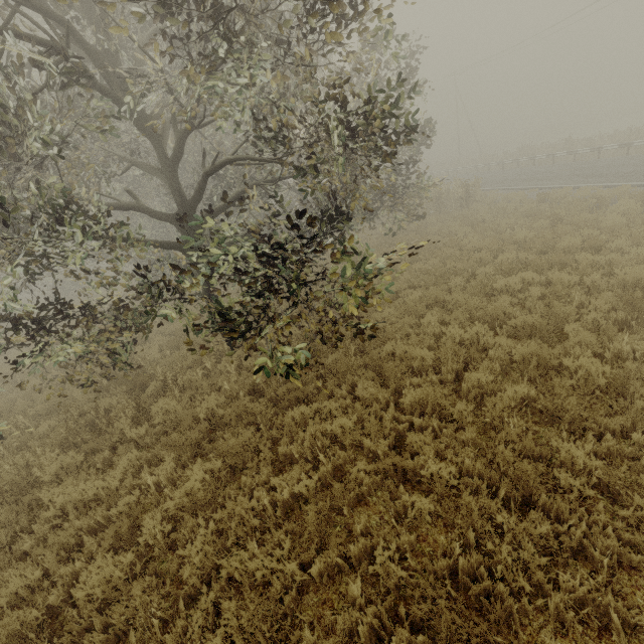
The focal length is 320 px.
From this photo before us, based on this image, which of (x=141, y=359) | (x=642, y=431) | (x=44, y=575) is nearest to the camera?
(x=642, y=431)

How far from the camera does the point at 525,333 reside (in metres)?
6.82

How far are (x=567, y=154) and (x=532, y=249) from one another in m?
22.1

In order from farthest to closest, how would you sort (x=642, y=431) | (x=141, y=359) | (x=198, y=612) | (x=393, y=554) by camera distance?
(x=141, y=359) > (x=642, y=431) > (x=393, y=554) > (x=198, y=612)

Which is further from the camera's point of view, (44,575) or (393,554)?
(44,575)

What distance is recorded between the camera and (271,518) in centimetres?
450

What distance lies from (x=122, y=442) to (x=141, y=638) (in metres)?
4.37

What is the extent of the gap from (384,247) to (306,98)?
1183cm

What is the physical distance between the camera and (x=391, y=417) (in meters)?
5.54

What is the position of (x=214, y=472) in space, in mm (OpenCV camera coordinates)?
(-1798, 2524, 5402)

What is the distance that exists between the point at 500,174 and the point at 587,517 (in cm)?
3186

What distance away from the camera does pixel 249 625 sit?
3.14 m

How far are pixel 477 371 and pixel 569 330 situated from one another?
2297 mm

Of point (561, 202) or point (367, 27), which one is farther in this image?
point (561, 202)

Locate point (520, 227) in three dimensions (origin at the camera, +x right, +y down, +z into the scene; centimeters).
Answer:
(844, -399, 1367)

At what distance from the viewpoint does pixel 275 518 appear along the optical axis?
4605 mm

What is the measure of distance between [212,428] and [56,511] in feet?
8.81

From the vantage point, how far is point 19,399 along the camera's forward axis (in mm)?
9797

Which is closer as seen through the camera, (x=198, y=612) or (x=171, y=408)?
(x=198, y=612)

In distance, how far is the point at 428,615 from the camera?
324 centimetres

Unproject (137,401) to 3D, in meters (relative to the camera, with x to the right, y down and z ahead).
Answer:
(-4.29, 1.86, 7.48)

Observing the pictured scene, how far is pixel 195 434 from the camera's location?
6.05 meters

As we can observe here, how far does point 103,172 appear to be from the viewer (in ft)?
25.9
